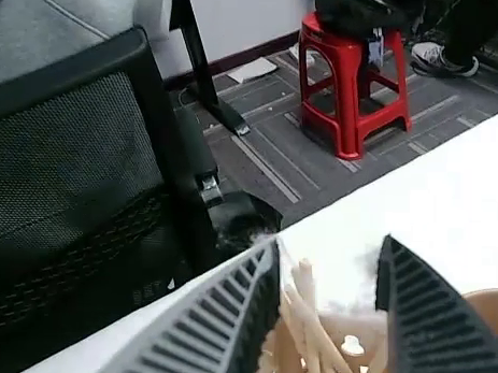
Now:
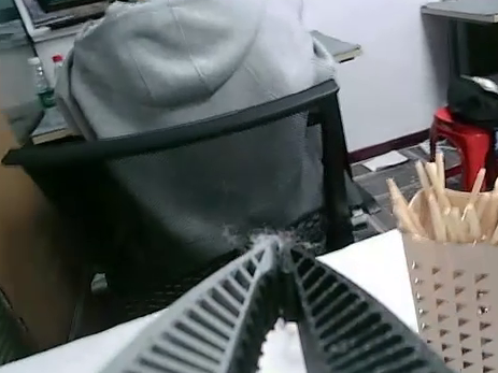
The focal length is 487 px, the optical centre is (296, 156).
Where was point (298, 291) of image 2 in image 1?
on the gripper
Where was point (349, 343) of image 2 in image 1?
on the gripper
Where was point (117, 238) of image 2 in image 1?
out of view
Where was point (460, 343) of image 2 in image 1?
out of view
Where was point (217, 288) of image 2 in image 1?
on the gripper
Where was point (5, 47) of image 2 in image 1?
out of view
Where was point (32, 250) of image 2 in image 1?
out of view
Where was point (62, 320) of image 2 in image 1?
out of view
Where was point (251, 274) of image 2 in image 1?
on the gripper
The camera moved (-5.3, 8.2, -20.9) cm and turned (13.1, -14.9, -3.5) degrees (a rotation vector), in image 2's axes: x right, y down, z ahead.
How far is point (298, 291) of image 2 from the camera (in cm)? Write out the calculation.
In image 1: it moves with the camera, so can't triangulate
Depth by eye ≈ 11.0 cm
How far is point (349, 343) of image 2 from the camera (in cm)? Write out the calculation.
In image 1: it moves with the camera, so can't triangulate
Depth by eye ≈ 9.1 cm
